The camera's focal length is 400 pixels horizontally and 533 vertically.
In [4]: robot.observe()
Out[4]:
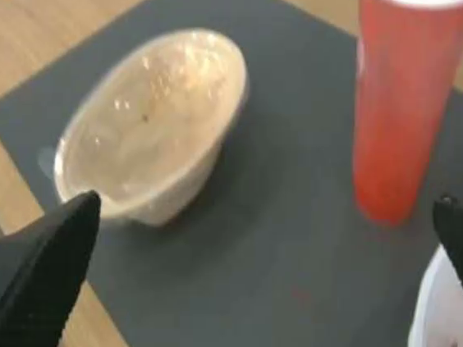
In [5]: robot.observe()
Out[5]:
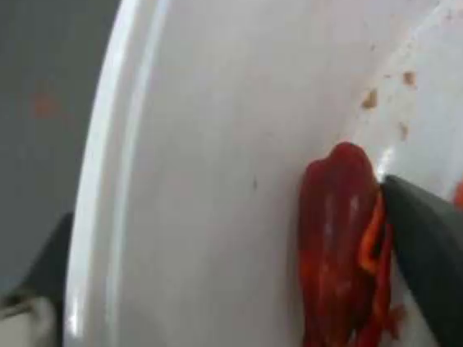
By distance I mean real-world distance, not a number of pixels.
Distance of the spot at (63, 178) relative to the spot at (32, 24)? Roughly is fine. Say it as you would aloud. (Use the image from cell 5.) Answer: sixty-three millimetres
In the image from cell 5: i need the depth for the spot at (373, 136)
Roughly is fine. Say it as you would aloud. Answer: one hundred thirty-four millimetres
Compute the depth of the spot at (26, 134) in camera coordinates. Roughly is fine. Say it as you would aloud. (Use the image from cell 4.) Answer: five hundred millimetres
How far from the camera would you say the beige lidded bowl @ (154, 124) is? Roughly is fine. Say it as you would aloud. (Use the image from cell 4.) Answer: four hundred twenty-eight millimetres
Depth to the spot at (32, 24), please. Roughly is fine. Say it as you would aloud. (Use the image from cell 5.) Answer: one hundred eighty-five millimetres
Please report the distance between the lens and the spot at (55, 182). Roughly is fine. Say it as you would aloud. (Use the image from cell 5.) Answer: one hundred fifty-nine millimetres
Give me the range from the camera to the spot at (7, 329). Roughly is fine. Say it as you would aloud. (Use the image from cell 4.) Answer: seventy-nine millimetres
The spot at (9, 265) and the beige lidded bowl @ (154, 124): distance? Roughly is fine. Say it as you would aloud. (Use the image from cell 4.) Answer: three hundred forty-six millimetres
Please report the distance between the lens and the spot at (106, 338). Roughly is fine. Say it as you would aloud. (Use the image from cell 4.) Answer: three hundred forty millimetres
